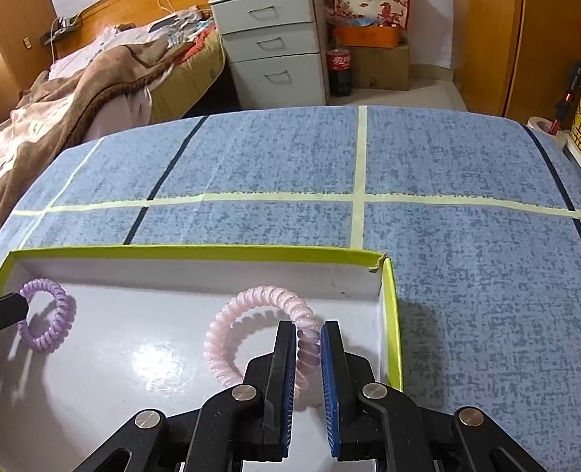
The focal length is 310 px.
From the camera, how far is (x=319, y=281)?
0.137 metres

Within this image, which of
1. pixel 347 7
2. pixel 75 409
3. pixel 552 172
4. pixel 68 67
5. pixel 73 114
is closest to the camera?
pixel 75 409

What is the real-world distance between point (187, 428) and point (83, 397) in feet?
0.382

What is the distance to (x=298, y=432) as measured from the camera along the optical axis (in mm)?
107

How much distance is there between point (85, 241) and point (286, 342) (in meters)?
0.198

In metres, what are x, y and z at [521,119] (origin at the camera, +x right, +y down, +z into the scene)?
(0.683, -0.365, 0.701)

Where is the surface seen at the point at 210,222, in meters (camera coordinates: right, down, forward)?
(-0.051, -0.009, 0.194)

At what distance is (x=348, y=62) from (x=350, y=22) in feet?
0.659

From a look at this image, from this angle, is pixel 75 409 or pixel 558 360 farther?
pixel 75 409

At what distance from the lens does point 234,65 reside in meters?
1.138

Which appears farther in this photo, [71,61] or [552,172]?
[71,61]

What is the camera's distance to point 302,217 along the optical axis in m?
0.183

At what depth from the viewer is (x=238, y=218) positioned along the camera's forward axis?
0.191 meters

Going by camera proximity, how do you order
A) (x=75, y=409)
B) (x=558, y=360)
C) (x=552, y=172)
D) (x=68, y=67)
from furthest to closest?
(x=68, y=67) → (x=552, y=172) → (x=75, y=409) → (x=558, y=360)

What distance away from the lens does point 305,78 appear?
3.787ft

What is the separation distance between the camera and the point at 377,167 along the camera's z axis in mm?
200

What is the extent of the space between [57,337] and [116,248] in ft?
0.256

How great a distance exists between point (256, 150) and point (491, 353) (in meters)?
0.206

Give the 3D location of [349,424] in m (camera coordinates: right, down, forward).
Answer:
(0.014, 0.045, 0.064)

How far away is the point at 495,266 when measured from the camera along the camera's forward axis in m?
0.139

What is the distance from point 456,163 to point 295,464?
204mm

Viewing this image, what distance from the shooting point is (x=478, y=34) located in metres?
0.792

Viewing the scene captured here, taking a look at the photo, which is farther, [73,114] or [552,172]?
[73,114]
